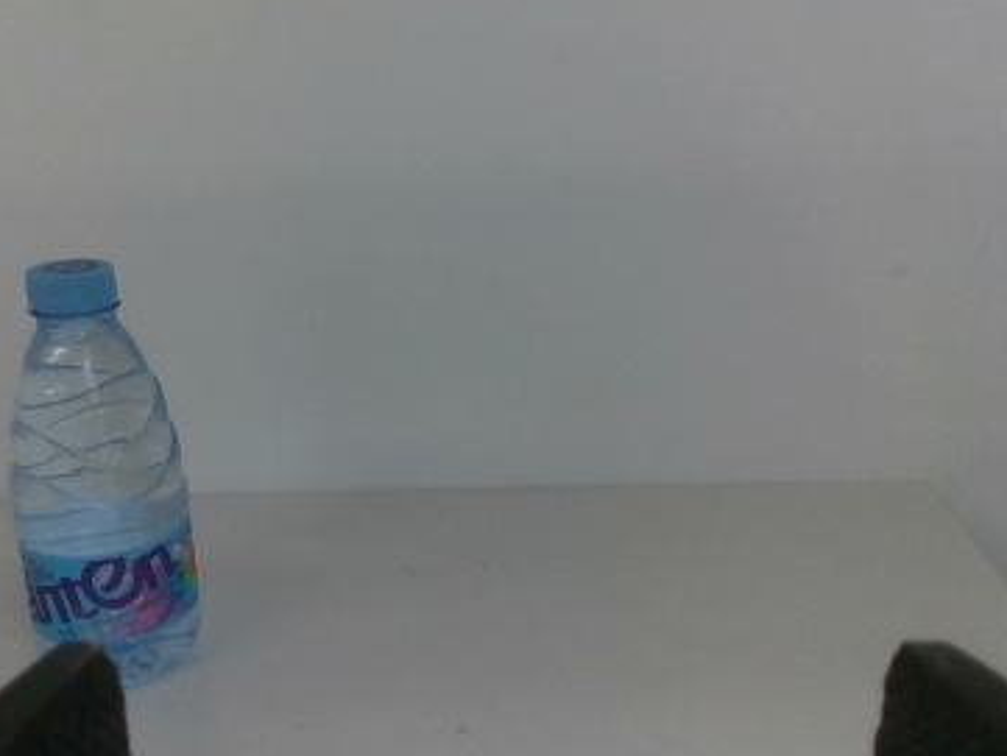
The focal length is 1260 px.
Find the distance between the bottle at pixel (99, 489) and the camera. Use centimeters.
It's roughly 46.6 centimeters from the lens.
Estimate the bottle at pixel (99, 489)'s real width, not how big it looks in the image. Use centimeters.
Roughly 6.2 centimeters.
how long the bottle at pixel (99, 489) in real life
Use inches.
Looks like 6.5 inches.
